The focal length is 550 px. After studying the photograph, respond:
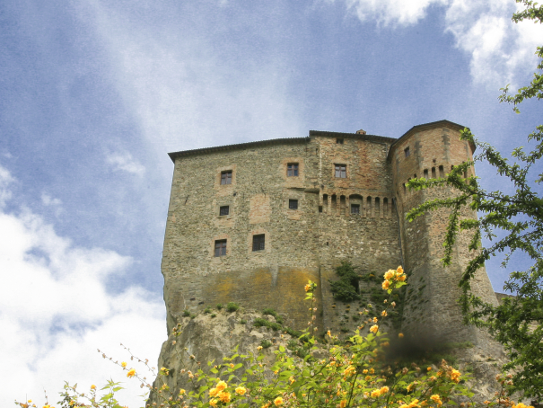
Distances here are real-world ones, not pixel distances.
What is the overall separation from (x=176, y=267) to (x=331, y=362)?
2381 centimetres

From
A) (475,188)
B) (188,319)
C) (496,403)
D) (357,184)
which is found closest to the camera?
(496,403)

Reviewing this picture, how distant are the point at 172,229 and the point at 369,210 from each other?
1076 cm

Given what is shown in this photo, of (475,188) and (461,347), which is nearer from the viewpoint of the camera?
(475,188)

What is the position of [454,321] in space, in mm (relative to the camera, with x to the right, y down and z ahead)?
(7403, 4788, 22813)

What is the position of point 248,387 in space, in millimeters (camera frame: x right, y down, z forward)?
(-216, 1695, 4983)

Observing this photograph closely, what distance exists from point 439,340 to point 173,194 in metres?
16.5

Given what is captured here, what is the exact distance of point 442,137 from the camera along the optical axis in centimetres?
2803

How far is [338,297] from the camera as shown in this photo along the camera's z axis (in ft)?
87.6

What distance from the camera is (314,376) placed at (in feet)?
17.9

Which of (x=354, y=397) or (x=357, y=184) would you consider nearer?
(x=354, y=397)

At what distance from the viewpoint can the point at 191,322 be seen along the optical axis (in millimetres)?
25666

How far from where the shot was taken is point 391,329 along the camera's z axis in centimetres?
2550

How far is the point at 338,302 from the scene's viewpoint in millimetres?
26648

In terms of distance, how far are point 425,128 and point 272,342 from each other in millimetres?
13368

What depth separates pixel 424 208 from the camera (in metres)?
10.7

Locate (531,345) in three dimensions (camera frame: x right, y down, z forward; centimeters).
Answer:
(428, 235, 935)

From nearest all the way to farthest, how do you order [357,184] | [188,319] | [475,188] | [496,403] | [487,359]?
[496,403] → [475,188] → [487,359] → [188,319] → [357,184]

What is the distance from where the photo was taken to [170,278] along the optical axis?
28.1m

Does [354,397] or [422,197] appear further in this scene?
[422,197]

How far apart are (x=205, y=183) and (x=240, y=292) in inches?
300

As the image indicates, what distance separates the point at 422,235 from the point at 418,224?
79 centimetres

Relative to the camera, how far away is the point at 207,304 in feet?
87.3
